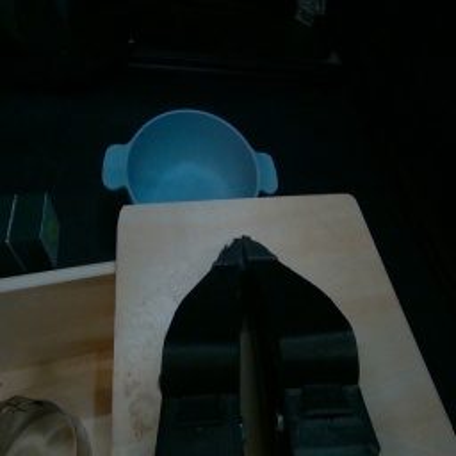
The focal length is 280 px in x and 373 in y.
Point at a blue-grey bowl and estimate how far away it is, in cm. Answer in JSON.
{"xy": [184, 164], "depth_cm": 31.2}
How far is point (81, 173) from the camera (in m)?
0.30
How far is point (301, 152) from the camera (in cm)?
38.6
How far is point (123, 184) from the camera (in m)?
0.24
